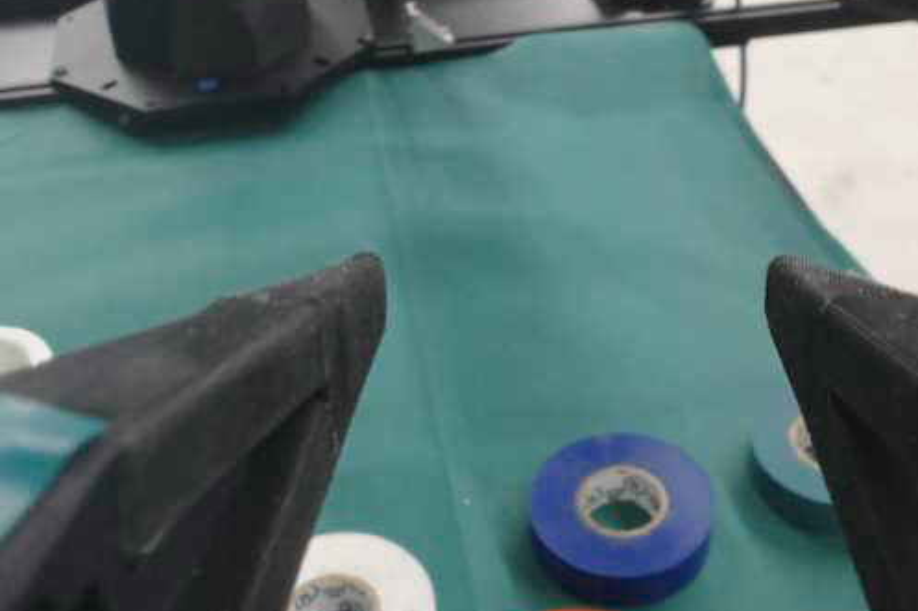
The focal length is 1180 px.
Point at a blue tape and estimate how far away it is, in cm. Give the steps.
Location: (634, 562)
Edge pixels: (532, 519), (712, 519)
Size in pixels = 712 − 532 = 180 px
True size ≈ 7.1 cm
Depth = focal length × true size ÷ size in pixels = 1180 × 7.1 ÷ 180 = 46.5 cm
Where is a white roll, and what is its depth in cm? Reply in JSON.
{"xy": [355, 573], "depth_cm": 44.1}
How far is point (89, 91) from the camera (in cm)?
72.6
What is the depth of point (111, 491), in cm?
9.0
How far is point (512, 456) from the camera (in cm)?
51.7
